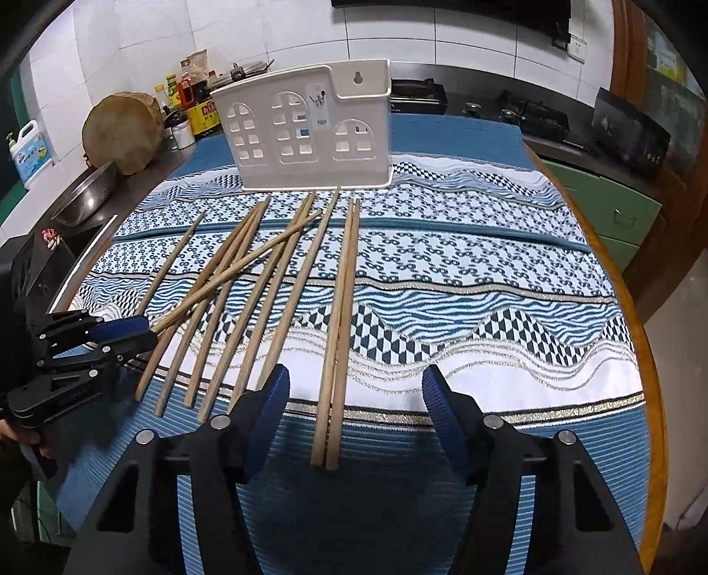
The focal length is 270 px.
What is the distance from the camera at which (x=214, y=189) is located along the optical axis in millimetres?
332

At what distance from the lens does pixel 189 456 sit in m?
0.062

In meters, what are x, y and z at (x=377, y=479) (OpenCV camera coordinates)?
(0.013, 0.098, 0.126)

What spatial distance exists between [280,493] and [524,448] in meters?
0.129

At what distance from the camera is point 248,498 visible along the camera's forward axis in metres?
0.121

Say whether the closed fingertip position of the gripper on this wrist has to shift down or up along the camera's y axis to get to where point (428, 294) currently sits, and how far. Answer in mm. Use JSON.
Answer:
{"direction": "up", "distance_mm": 41}

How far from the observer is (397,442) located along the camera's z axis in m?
0.138

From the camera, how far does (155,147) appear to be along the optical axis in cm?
53.9

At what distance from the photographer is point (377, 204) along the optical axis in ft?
0.843

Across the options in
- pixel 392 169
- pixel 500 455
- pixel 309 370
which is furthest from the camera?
pixel 392 169

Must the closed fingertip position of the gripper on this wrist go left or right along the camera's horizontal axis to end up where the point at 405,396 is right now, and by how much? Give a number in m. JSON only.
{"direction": "right", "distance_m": 0.030}

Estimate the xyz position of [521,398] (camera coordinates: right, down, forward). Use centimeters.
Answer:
(10.7, 6.2, 14.1)

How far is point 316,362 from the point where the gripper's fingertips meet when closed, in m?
0.050

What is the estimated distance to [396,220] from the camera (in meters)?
0.240

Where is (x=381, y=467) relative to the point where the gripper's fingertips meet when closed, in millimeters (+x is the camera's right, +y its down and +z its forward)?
(15, 55, 1)

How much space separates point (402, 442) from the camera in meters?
0.138

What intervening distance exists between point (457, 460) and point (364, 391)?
0.299 feet

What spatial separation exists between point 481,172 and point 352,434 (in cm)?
33.3

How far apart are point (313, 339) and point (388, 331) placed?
5.1cm

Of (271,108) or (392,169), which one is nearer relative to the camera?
(271,108)

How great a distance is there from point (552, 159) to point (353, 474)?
2.519 feet

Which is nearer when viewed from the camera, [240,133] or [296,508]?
[296,508]

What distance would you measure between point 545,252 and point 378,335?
0.603ft

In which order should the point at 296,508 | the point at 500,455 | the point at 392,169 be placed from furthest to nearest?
1. the point at 392,169
2. the point at 296,508
3. the point at 500,455

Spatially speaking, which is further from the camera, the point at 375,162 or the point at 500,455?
the point at 375,162

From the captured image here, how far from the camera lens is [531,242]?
218mm

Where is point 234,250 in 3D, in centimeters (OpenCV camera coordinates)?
(-11.3, -4.9, 23.9)
